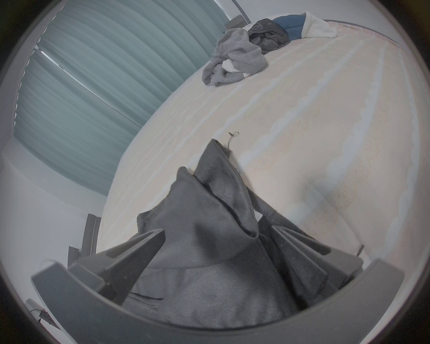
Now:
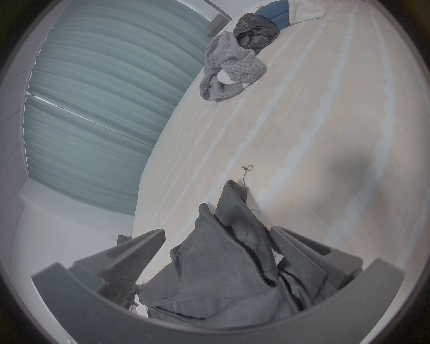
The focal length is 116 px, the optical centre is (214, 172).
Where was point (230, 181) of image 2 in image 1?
[215, 140]
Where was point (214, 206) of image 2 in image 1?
[194, 169]
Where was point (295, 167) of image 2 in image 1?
[278, 134]
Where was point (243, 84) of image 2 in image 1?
[244, 74]
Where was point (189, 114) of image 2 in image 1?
[186, 96]
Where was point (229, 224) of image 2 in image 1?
[207, 181]
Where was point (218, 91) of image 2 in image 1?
[220, 75]
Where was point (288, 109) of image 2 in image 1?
[279, 94]
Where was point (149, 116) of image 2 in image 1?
[144, 95]
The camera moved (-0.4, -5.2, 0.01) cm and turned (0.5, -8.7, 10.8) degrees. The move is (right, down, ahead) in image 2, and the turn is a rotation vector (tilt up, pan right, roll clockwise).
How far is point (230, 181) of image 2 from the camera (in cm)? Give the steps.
Same point in image 1: (215, 140)
Lens distortion: small
Corrected for the turn = (215, 140) rotated by (-0.5, 8.7, -10.8) degrees = (227, 140)
Parallax in y = 140 - 181 = -41 px
Pixels from centre = 140 - 172 = -32 px
Depth = (focal length × move down - pixels from centre × move ahead) / parallax = (116 × (-5.2) - (-32) × 0.01) / (-41) = (-603.2 - (-0.32)) / (-41) = -602.88 / (-41) = 14.7 cm
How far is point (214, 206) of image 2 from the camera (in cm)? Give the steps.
Same point in image 1: (194, 169)
Lens distortion: small
Corrected for the turn = (194, 169) rotated by (-0.5, 8.7, -10.8) degrees = (212, 172)
Parallax in y = 172 - 206 = -34 px
Pixels from centre = 172 - 172 = 0 px
Depth = (focal length × move down - pixels from centre × move ahead) / parallax = (116 × (-5.2) - 0 × 0.01) / (-34) = (-603.2 - 0) / (-34) = -603.2 / (-34) = 17.7 cm
